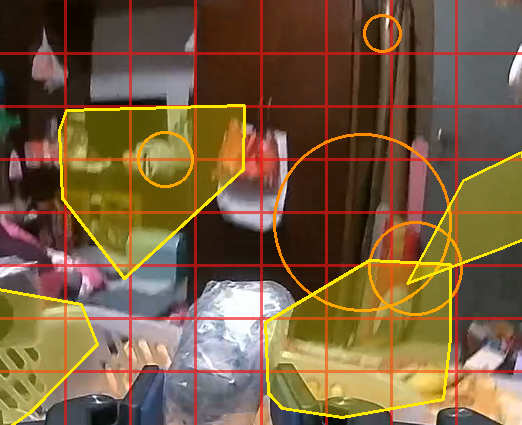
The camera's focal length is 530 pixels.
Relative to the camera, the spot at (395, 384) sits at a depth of 0.31 m.
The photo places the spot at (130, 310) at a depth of 1.45 m.
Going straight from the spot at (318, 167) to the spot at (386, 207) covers 0.42 m.
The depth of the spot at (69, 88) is 3.25 m.
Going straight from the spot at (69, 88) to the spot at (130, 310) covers 2.29 m.
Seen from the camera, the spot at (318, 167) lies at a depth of 2.38 m.
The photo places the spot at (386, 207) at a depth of 2.52 m.
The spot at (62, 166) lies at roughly 2.97 m from the camera.
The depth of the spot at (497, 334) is 1.50 m.
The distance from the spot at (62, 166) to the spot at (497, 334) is 2.49 m.
